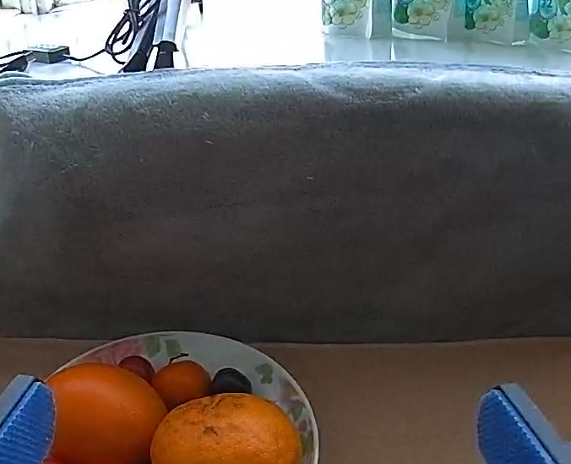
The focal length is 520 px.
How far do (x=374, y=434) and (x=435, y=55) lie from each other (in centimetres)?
29.6

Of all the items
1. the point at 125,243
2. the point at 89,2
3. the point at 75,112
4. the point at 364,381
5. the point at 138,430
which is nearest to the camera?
the point at 138,430

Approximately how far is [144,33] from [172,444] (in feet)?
0.823

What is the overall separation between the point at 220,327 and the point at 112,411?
107mm

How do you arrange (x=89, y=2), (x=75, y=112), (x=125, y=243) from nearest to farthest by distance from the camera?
(x=75, y=112) → (x=125, y=243) → (x=89, y=2)

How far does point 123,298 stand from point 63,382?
0.079 metres

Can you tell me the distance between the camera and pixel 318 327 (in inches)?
13.21

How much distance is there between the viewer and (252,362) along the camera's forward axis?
314 millimetres

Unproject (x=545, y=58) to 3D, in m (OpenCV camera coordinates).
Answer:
(0.225, -0.149, 0.393)

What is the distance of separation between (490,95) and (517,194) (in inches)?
2.32

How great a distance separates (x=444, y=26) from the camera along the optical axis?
1.304 ft

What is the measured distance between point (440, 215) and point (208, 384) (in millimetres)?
165

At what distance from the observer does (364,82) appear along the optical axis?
0.851 feet

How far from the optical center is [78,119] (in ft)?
0.873

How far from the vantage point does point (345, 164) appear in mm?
270

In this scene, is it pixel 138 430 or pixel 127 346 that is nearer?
pixel 138 430

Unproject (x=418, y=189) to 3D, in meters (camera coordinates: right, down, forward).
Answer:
(0.072, -0.023, 0.276)

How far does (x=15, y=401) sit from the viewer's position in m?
0.091

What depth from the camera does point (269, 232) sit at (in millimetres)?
294

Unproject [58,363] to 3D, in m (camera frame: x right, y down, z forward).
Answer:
(-0.161, 0.093, 0.338)

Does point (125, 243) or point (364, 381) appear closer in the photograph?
point (125, 243)

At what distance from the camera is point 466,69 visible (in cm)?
27.2

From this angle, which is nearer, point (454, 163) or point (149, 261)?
point (454, 163)
